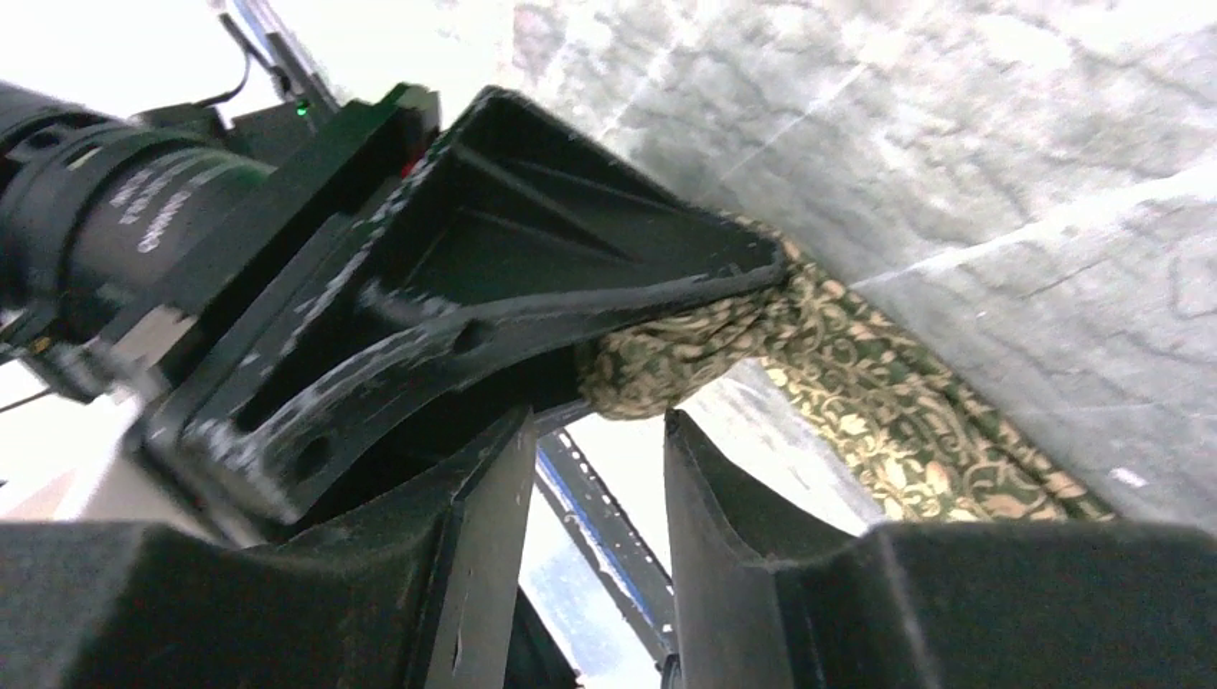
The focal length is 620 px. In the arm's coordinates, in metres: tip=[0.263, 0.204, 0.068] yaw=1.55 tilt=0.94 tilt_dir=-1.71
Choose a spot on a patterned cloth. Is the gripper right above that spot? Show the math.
Patterned cloth: at (940, 458)
Spot straight below the gripper: (768, 321)
Error right in the image ≈ 0.057 m
Error up in the image ≈ 0.005 m, ignoring height (the point only appears below the landing spot because of the viewpoint)
Image right, in the arm's axes = (cos(yaw), sin(yaw)) = (cos(1.55), sin(1.55)) = (0.021, 1.000)
Image up, in the arm's axes = (-sin(yaw), cos(yaw)) = (-1.000, 0.021)
Move = error right × image right + error up × image up = 0.057 × (0.021, 1.000) + 0.005 × (-1.000, 0.021) = (-0.004, 0.057) m
New position = tip + move = (0.263, 0.204) + (-0.004, 0.057) = (0.259, 0.261) m
Distance to move = √((-0.004)² + 0.057²) = 0.057 m
Lined up (within 0.02 m)? 0.057 ≥ 0.02, so no
